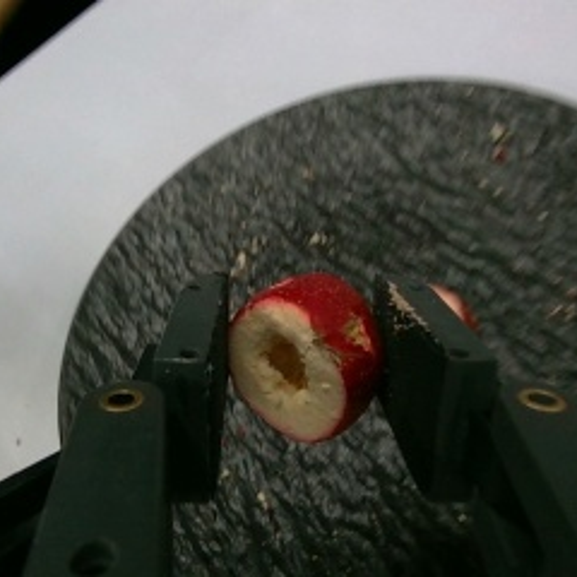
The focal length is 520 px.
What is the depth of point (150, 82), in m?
0.35
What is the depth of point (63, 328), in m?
0.24
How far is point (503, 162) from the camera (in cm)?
18.2
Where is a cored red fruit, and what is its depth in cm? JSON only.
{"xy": [304, 354], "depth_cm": 9.2}
